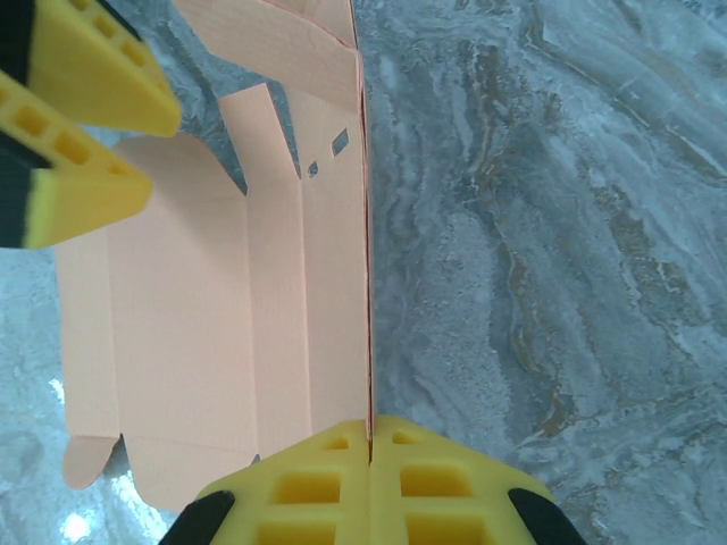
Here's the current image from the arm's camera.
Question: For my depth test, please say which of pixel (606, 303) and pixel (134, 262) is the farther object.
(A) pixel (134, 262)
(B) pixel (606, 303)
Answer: B

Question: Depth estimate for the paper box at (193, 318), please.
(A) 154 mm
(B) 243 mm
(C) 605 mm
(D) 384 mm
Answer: B

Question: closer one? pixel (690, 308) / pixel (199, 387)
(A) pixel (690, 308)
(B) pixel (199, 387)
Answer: B

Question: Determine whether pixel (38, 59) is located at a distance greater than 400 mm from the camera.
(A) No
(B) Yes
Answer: A

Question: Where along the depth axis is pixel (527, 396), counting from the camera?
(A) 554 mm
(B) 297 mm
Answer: B

